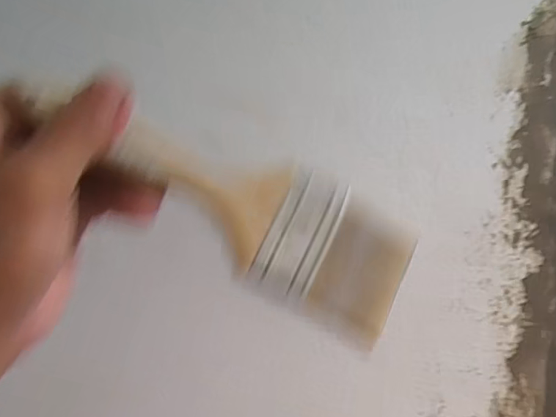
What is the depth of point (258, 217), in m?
0.21
